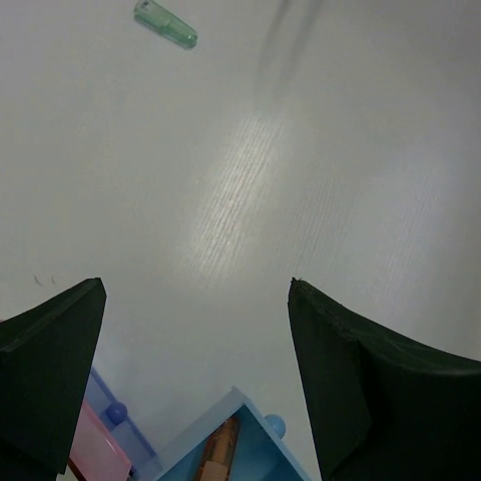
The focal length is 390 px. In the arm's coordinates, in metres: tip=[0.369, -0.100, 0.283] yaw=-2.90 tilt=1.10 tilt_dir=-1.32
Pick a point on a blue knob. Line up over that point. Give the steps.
Blue knob: at (277, 418)
Going straight down, the gripper lands at: (209, 316)
Offset right in the image ≈ 0.053 m
Offset up in the image ≈ -0.081 m
Image right, in the arm's axes = (cos(yaw), sin(yaw)) = (cos(-2.90), sin(-2.90)) = (-0.971, -0.239)
Image up, in the arm's axes = (-sin(yaw), cos(yaw)) = (0.239, -0.971)
Move = offset right × image right + offset up × image up = 0.053 × (-0.971, -0.239) + (-0.081) × (0.239, -0.971) = (-0.071, 0.066) m
Target = tip + move = (0.369, -0.100) + (-0.071, 0.066) = (0.298, -0.034) m
Length of the move = √((-0.071)² + 0.066²) = 0.097 m
Lined up before the move (within 0.02 m)? 0.097 ≥ 0.02, so no
